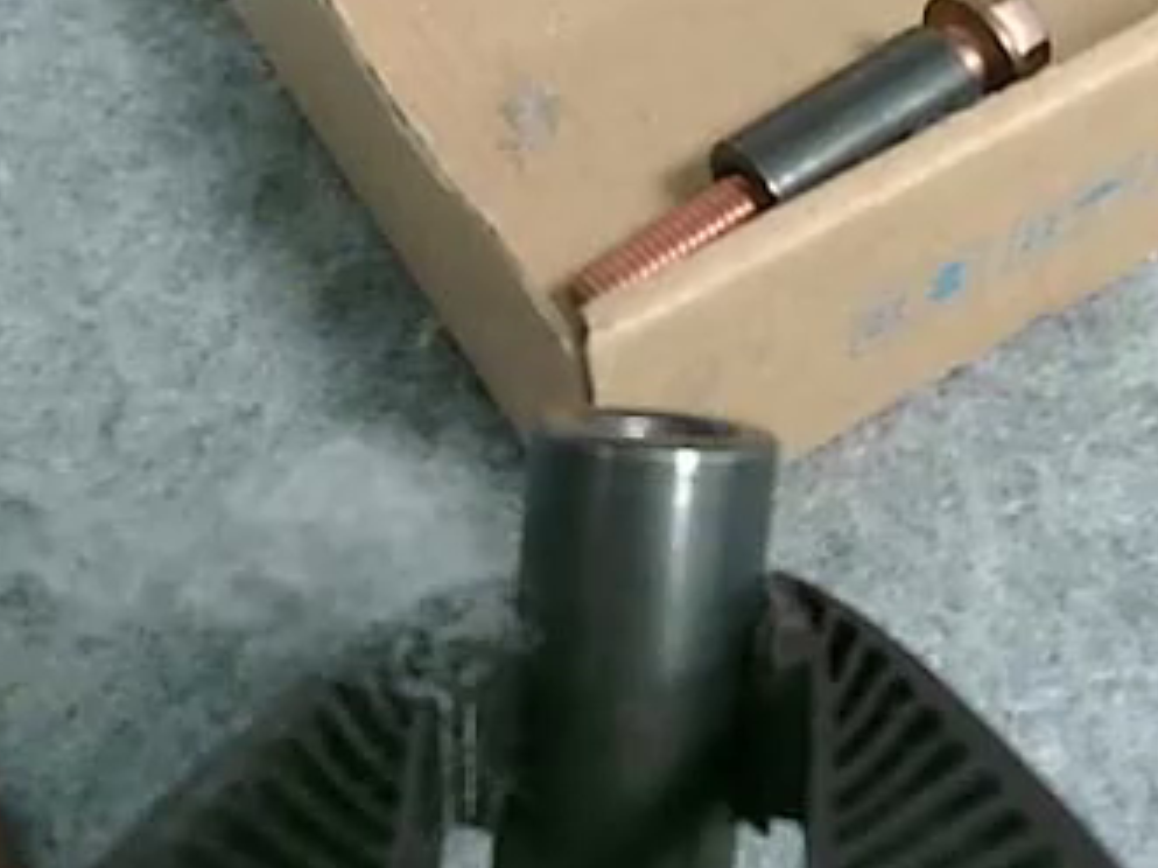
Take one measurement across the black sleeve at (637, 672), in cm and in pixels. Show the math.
Real size ≈ 1.8 cm
Endpoints: (521, 658), (747, 686)
Apparent size = √((747 − 521)² + (686 − 658)²) = 228 px
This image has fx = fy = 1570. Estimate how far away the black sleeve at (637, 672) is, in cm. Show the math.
Depth = focal length × real size / apparent size = 1570 × 1.8 / 228 = 12.4 cm
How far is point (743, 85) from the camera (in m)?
0.231
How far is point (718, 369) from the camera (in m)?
0.166
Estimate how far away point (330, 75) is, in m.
0.191
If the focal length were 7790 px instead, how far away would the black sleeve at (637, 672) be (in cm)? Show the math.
Depth = focal length × real size / apparent size = 7790 × 1.8 / 228 = 61.5 cm
